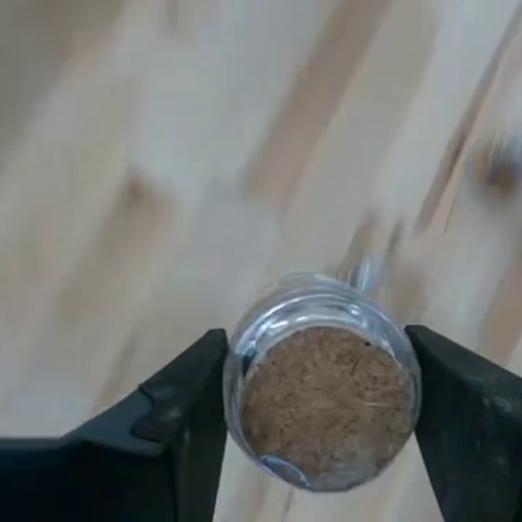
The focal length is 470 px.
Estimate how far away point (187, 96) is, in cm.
26.8
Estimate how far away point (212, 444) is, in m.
0.080
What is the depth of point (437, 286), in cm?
29.5
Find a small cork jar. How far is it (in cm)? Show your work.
Location: (322, 374)
Opposite edges: (247, 315), (391, 460)
Span in the image = sqrt((391 - 247)^2 + (460 - 315)^2) = 204 px
Actual span ≈ 3.8 cm
Distance = focal length * actual span / span in the image = 470 * 3.8 / 204 = 8.8 cm
